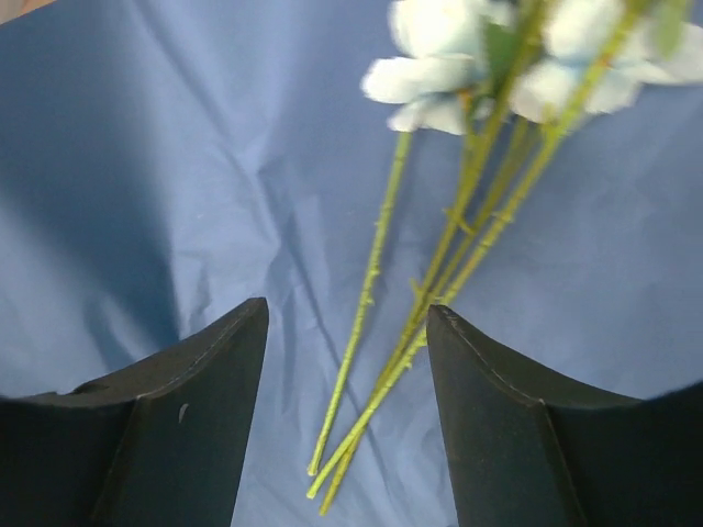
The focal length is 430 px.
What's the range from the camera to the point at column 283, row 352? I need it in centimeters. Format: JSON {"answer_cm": 31.8}
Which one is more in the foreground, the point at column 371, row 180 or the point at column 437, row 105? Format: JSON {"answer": "point at column 437, row 105"}
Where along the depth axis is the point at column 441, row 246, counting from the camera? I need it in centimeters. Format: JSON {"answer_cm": 22.8}
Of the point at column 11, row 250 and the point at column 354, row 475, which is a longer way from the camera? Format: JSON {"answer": "point at column 354, row 475"}
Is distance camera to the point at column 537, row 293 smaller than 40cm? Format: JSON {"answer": true}
